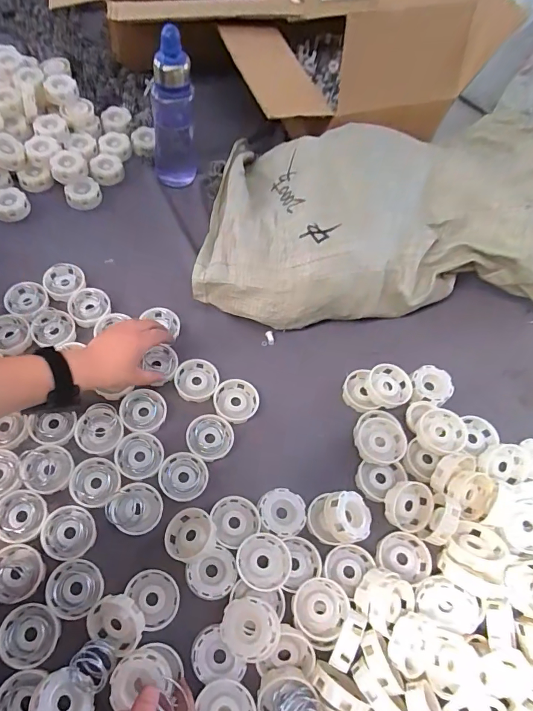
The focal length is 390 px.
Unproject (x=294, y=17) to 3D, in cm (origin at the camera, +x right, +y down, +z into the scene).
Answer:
(3.4, -58.5, 82.2)

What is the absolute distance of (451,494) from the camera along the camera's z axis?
18.81 inches

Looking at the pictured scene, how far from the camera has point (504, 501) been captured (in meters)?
0.48

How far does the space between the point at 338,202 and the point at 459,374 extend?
305 mm

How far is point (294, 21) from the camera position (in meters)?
0.82

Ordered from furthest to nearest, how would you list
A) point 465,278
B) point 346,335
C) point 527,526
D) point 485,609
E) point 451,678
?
point 465,278, point 346,335, point 527,526, point 485,609, point 451,678

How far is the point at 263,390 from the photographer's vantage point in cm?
57.0

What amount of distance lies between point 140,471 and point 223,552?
145mm

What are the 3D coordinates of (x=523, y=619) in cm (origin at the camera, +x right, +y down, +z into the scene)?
(27.6, 29.2, 42.2)

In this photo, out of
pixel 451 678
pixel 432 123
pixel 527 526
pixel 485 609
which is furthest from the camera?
pixel 432 123

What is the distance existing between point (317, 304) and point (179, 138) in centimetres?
40.4

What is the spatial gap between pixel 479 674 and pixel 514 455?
0.27 m

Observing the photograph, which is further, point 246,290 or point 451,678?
point 246,290

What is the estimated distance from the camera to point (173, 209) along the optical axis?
27.74 inches

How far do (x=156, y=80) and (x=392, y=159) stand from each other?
36.6cm

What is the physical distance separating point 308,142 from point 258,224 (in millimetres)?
172

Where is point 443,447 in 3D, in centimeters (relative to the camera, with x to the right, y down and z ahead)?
(21.9, 12.5, 51.7)

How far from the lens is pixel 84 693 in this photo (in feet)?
1.01

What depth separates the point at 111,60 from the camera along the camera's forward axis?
87.0 centimetres

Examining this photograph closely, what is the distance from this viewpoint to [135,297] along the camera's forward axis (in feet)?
2.02

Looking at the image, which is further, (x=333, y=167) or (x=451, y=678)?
(x=333, y=167)

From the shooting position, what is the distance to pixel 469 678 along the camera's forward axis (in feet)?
1.20

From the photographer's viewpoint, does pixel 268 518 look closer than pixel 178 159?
Yes
